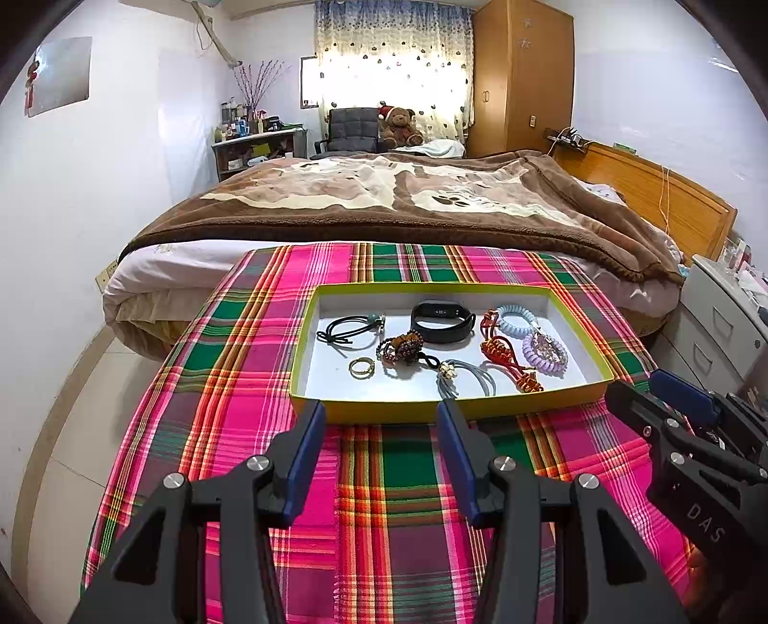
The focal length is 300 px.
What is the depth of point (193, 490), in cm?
6.4
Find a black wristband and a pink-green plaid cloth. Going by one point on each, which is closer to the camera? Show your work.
Black wristband: at (433, 308), depth ~ 30.8 cm
Pink-green plaid cloth: at (379, 545), depth ~ 14.7 cm
Depths: 14.7 < 30.8
Answer: pink-green plaid cloth
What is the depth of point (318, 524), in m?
0.156
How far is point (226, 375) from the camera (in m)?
0.248
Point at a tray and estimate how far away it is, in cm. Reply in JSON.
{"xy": [372, 403], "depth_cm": 19.5}
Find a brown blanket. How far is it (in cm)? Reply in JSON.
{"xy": [516, 200], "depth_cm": 104.5}
